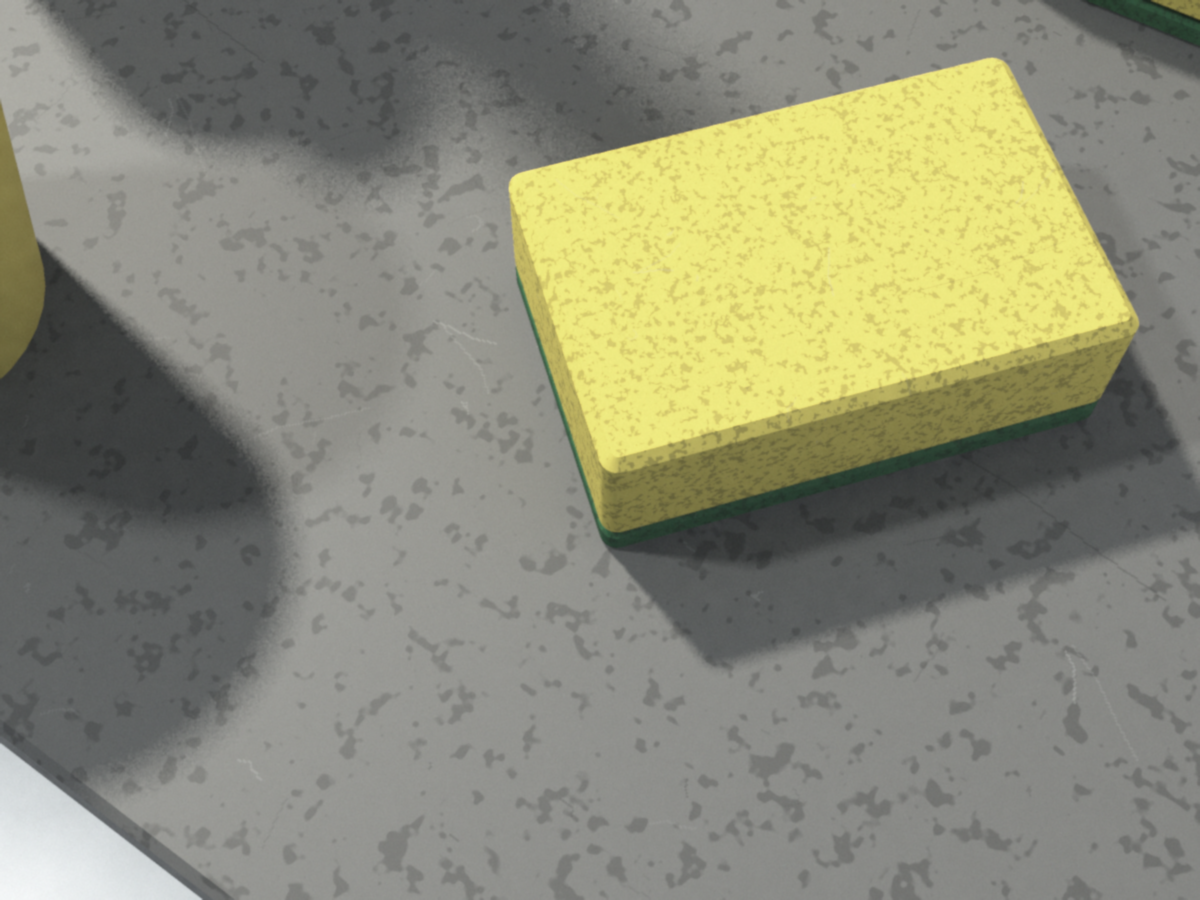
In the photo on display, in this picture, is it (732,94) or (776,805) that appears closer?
(776,805)

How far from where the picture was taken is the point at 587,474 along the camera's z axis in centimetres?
30.5

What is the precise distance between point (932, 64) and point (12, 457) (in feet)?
0.663

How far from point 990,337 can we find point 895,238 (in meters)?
0.025

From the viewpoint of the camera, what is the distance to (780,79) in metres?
0.359

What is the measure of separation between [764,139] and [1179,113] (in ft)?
0.334

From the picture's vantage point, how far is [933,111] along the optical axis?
31.3 cm

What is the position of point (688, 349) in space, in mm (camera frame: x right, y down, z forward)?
(15, -17, 290)

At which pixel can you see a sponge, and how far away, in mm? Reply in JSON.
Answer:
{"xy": [813, 298], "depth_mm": 295}

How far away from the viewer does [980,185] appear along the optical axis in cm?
30.6

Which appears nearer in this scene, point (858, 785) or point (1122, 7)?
point (858, 785)

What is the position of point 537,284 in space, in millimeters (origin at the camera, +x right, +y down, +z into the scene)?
(-11, -29, 303)

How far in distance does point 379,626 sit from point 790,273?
0.096 meters

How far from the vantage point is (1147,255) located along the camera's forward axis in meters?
0.339

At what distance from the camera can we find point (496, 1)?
14.51 inches

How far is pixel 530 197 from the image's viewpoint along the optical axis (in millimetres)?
305

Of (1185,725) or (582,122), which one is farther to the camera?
(582,122)

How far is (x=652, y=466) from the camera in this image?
0.283 m
